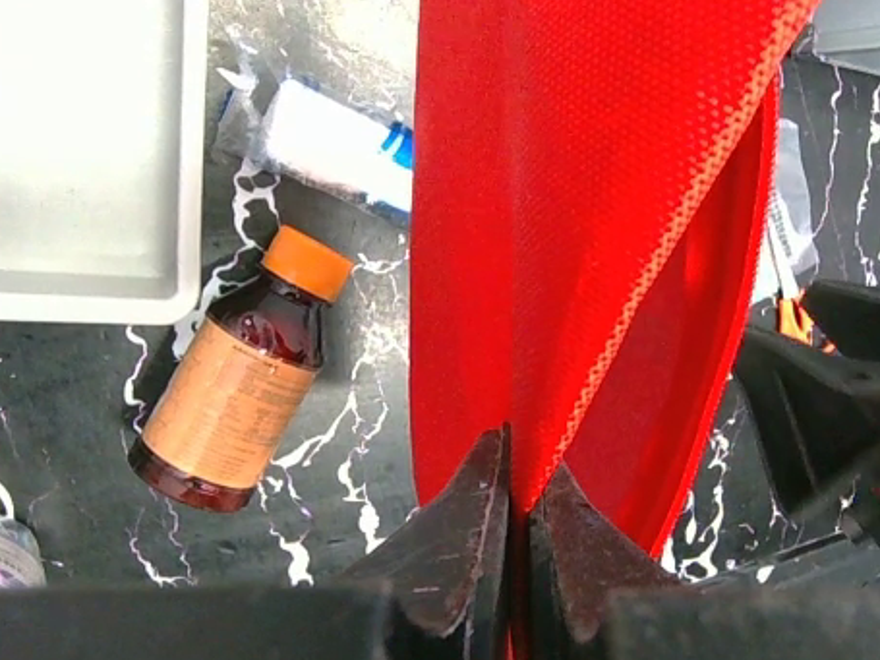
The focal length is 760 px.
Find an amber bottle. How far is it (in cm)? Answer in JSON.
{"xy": [215, 430], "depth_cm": 25.2}
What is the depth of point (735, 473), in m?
0.424
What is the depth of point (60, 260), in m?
0.256
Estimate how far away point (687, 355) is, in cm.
15.3
